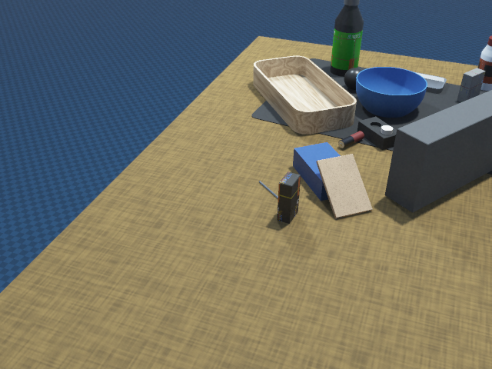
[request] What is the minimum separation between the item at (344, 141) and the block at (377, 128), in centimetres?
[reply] 0.7 cm
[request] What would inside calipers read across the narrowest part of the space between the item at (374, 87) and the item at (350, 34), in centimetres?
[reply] 8.5 cm
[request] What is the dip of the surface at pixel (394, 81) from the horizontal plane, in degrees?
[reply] 74 degrees
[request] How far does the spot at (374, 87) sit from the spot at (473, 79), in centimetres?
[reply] 17.7 cm
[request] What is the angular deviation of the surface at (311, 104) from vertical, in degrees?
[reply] 90 degrees
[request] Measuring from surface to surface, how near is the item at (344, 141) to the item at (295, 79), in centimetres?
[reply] 3.5 cm
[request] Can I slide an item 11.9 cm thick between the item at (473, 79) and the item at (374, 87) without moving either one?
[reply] no
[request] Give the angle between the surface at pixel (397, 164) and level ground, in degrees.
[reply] 90 degrees
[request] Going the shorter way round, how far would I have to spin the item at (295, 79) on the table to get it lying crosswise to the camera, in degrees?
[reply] 70 degrees
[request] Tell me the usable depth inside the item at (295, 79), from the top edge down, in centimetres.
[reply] 3.9 cm
